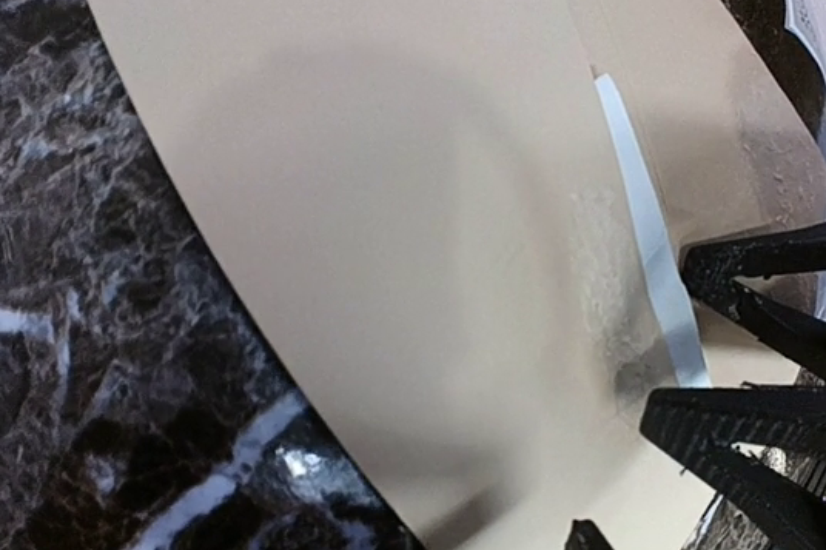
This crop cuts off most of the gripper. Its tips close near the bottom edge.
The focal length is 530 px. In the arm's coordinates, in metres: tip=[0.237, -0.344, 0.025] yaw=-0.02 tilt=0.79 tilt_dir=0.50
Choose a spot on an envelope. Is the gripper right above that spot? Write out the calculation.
Envelope: pixel (358, 74)
Where the gripper would land: (454, 523)
Error right in the image ≈ -0.019 m
Error up in the image ≈ 0.087 m
Image right, in the arm's axes = (cos(yaw), sin(yaw)) = (cos(-0.02), sin(-0.02)) = (1.000, -0.020)
Image up, in the arm's axes = (-sin(yaw), cos(yaw)) = (0.020, 1.000)
Move = error right × image right + error up × image up = -0.019 × (1.000, -0.020) + 0.087 × (0.020, 1.000) = (-0.017, 0.087) m
Target = tip + move = (0.237, -0.344) + (-0.017, 0.087) = (0.220, -0.257) m
Distance to move = √((-0.017)² + 0.087²) = 0.089 m
Lined up (within 0.02 m)? 0.089 ≥ 0.02, so no
